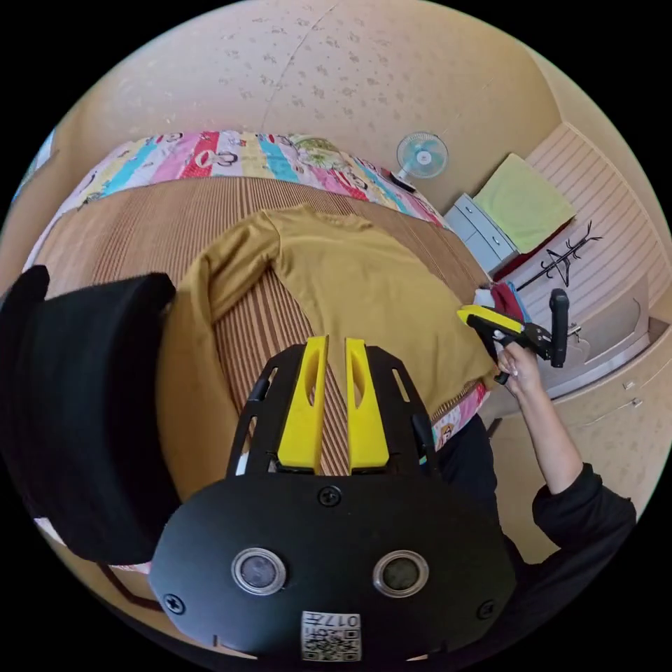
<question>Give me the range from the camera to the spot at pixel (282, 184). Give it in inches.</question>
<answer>19.9in</answer>
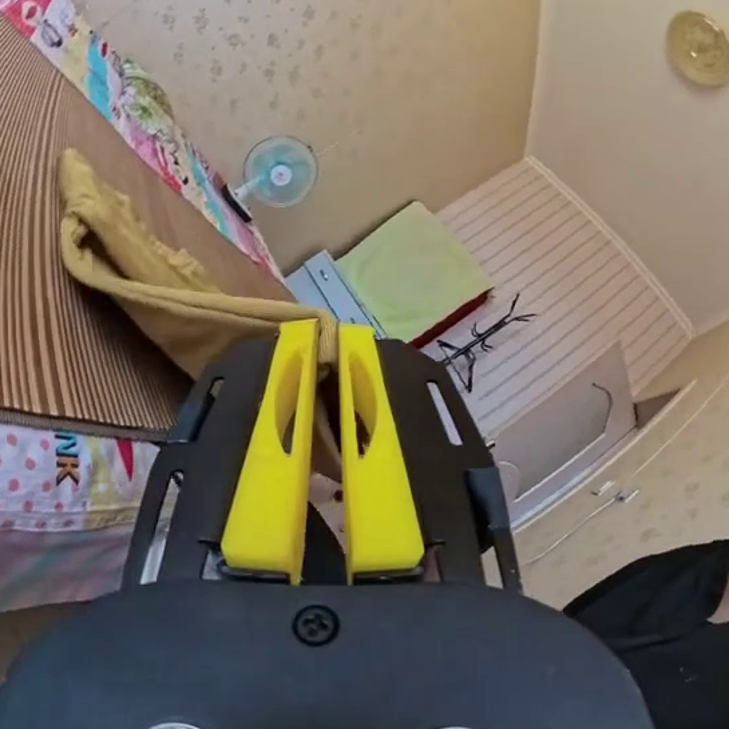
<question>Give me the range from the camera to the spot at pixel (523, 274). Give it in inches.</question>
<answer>103.5in</answer>
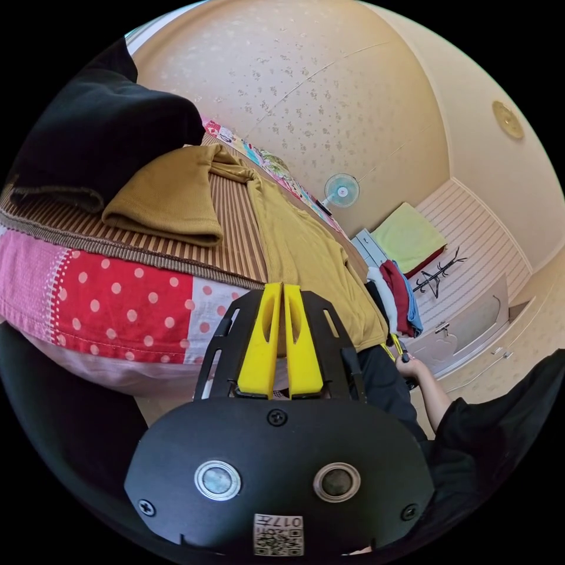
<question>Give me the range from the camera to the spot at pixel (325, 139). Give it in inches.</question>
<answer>44.9in</answer>
